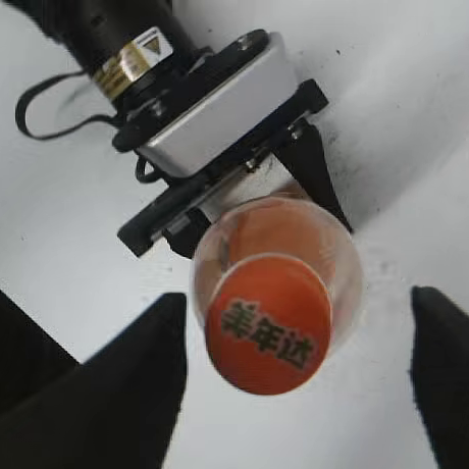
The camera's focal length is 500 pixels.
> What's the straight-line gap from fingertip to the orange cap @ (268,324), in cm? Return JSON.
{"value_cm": 1.7}
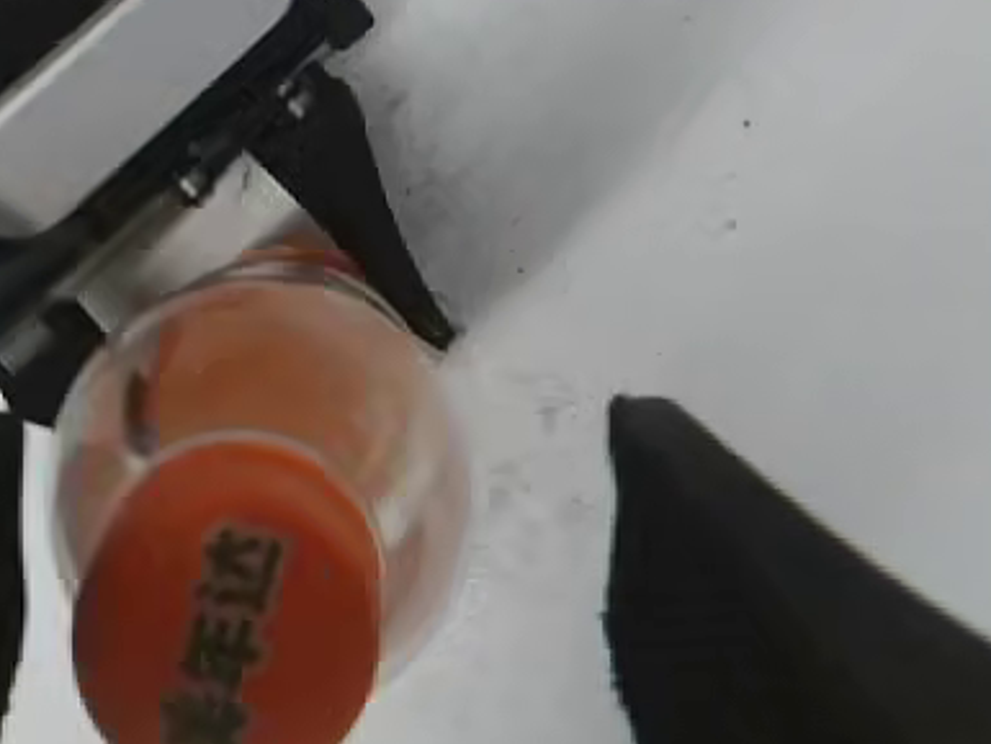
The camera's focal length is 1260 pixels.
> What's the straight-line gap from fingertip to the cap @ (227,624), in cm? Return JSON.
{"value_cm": 1.5}
